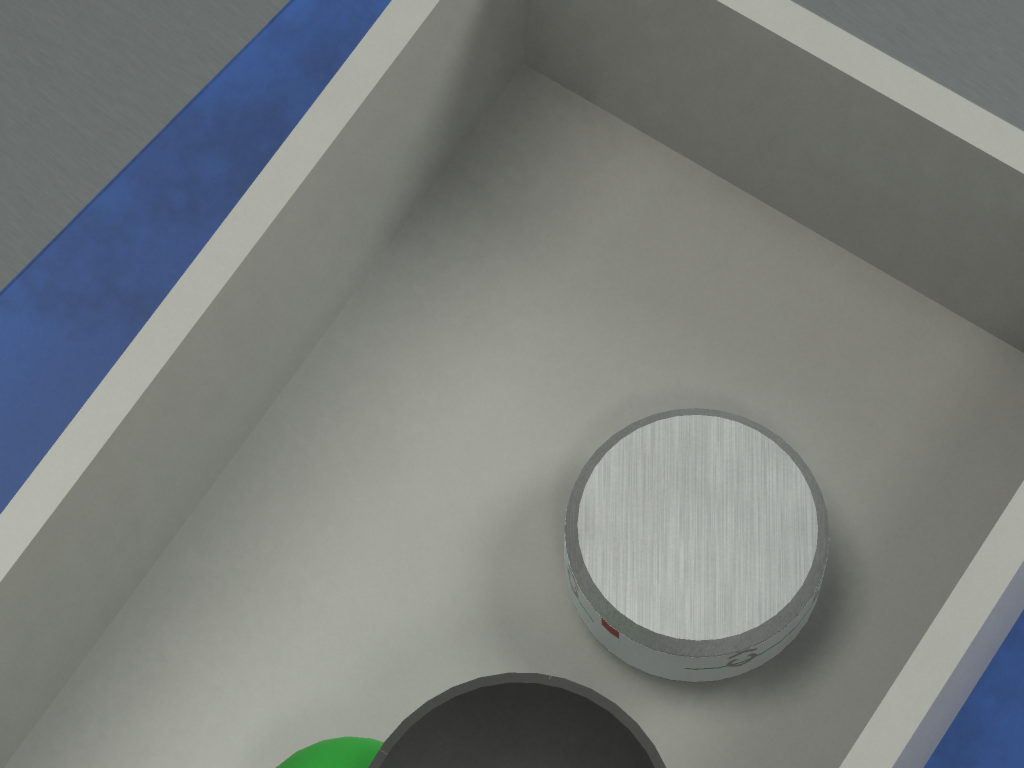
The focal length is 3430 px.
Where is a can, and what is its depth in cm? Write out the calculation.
Position in the image: (695, 544)
Opposite edges: (682, 681), (709, 409)
Apparent size = √((709 - 682)² + (681 - 409)²) = 273 px
Actual size ≈ 8.8 cm
Depth = focal length · actual size / apparent size = 3430 · 8.8 / 273 = 110.6 cm
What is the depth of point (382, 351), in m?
1.160
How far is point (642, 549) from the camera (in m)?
1.095
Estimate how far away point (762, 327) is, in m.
1.162
